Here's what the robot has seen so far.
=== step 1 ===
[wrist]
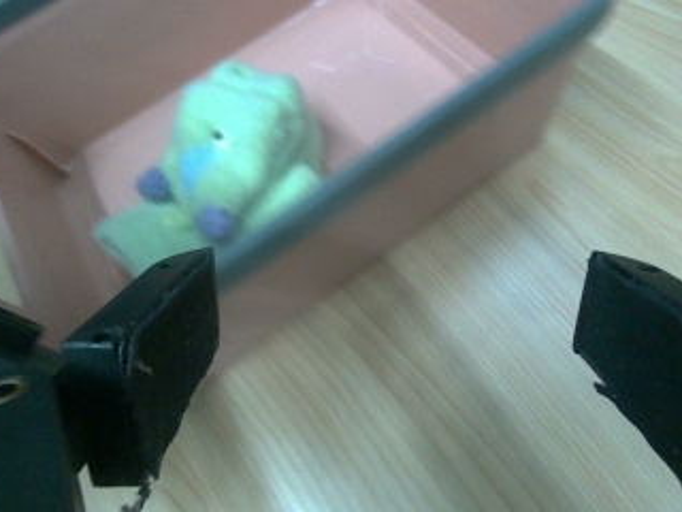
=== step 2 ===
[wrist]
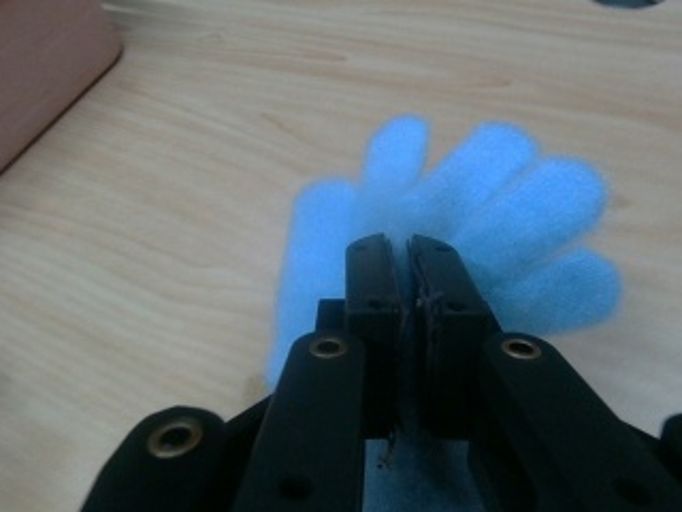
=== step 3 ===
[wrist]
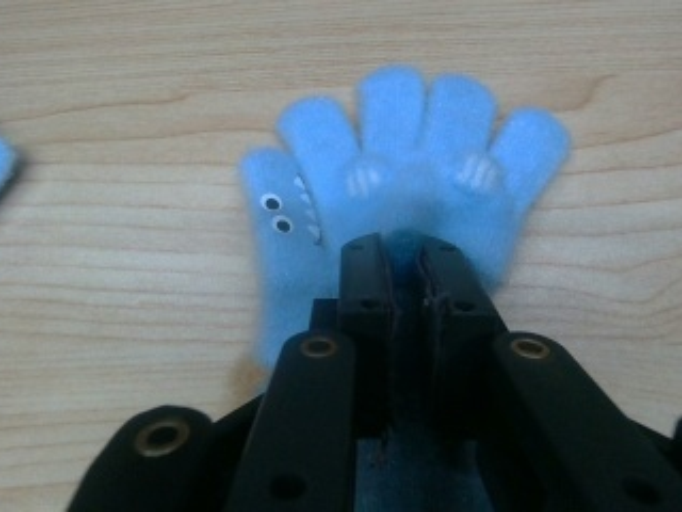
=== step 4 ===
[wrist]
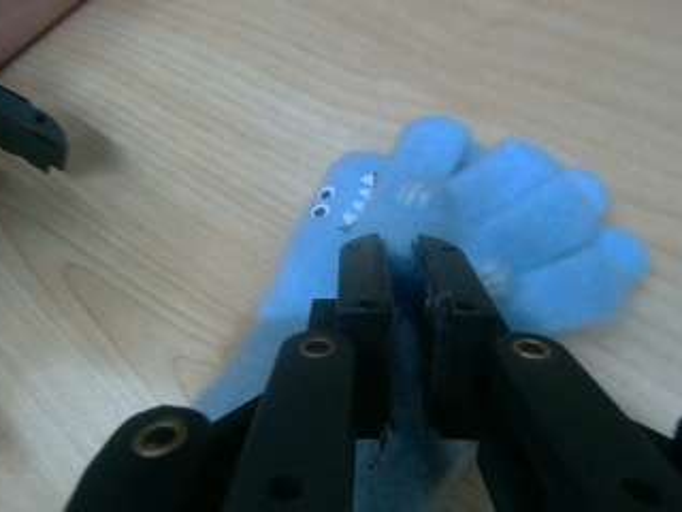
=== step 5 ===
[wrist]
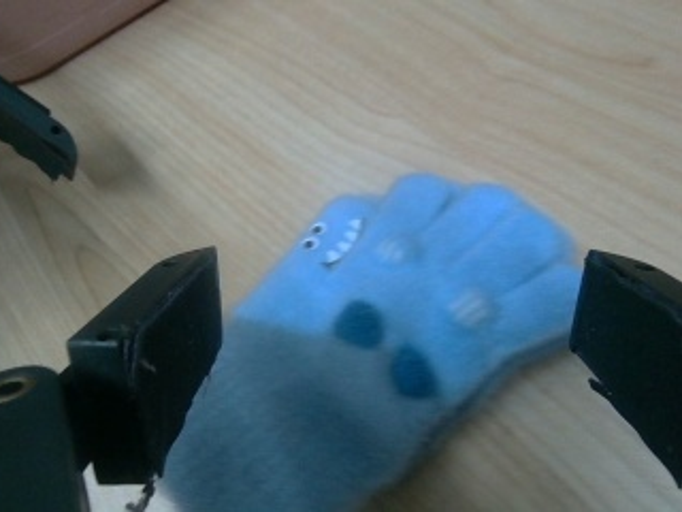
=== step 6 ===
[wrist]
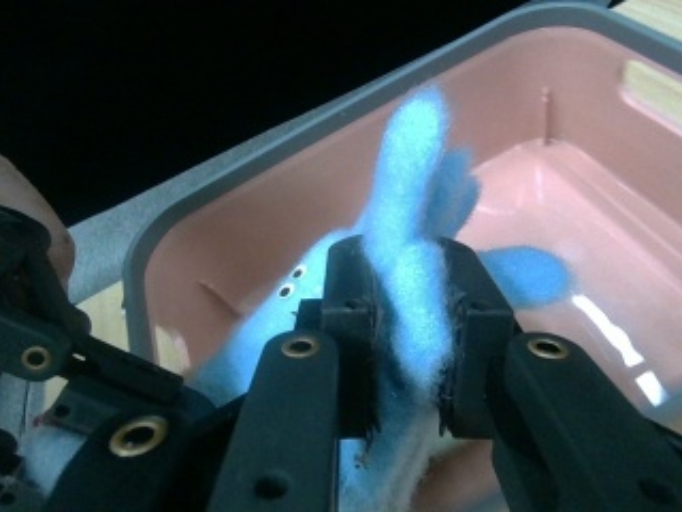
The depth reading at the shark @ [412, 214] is 3.6 in.
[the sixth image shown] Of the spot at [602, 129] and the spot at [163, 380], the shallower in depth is the spot at [163, 380].
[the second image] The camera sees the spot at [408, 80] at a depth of 10.3 in.
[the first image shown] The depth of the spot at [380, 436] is 7.6 in.
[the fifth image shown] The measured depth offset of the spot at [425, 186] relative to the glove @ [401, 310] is 1.3 in.
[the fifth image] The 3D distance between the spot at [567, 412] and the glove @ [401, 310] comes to 2.3 in.
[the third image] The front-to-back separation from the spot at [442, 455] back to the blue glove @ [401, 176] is 1.2 in.
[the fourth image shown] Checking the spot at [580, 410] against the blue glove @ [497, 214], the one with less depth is the spot at [580, 410].
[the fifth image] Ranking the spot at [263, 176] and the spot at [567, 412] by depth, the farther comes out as the spot at [263, 176].
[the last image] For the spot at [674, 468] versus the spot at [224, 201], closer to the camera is the spot at [674, 468].
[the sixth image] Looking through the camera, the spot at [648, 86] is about 11.6 in away.
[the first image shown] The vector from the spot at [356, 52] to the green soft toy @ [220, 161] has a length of 5.0 in.
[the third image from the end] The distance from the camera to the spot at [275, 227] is 6.4 in.
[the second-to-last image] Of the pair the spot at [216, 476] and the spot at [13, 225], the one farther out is the spot at [13, 225].
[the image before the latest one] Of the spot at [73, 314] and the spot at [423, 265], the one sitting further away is the spot at [73, 314].
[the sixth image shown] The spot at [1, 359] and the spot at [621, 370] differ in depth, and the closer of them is the spot at [1, 359].
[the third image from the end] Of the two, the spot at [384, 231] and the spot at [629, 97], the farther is the spot at [629, 97].
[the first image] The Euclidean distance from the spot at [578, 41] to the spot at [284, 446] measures 7.7 in.
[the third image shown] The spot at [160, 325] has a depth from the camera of 4.7 in.
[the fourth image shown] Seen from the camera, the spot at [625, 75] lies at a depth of 6.6 in.
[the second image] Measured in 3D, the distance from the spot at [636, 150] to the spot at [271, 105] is 7.4 in.
